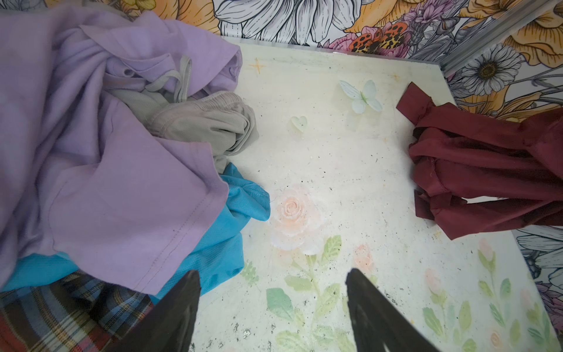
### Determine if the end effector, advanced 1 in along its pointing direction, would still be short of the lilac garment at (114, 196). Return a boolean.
True

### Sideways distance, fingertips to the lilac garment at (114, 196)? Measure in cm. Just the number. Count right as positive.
-12.7

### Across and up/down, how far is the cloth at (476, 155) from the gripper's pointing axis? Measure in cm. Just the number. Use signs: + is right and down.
(35.7, 4.6)

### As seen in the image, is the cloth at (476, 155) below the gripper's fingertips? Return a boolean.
False

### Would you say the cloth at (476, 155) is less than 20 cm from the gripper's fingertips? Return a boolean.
False

